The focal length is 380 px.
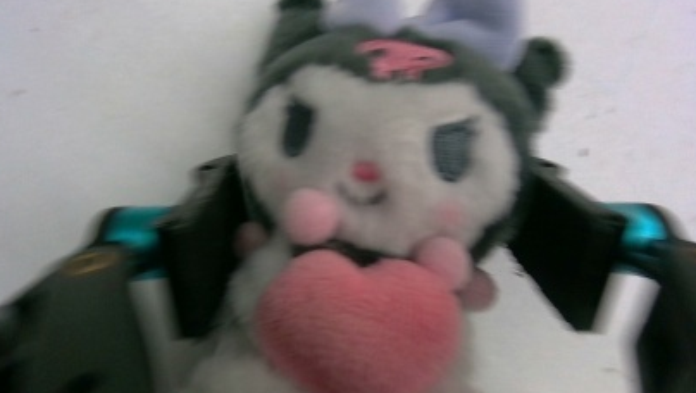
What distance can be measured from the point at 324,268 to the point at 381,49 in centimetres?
4.8

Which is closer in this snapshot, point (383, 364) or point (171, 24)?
point (383, 364)

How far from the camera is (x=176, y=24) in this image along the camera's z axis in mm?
118

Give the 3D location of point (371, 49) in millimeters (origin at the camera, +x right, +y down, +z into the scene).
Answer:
(5, -32, 81)

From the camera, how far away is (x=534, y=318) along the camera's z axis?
115mm

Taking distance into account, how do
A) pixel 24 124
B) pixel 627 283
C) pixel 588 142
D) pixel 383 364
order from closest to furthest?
pixel 383 364, pixel 24 124, pixel 627 283, pixel 588 142

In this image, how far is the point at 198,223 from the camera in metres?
0.074

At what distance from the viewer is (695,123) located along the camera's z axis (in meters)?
0.159

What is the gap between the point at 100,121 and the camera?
0.103 meters

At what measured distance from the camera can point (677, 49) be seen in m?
0.171

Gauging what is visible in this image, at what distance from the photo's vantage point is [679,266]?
0.215 feet

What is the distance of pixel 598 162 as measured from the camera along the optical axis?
141 millimetres

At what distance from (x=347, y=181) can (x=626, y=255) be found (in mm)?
58

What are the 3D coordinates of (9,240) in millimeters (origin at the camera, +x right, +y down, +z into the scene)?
(-84, 11, 91)

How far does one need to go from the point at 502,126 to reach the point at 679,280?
40 mm

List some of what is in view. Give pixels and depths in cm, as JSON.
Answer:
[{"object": "small plush toy", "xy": [383, 164], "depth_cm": 7.4}]

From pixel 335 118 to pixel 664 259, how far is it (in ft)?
0.216
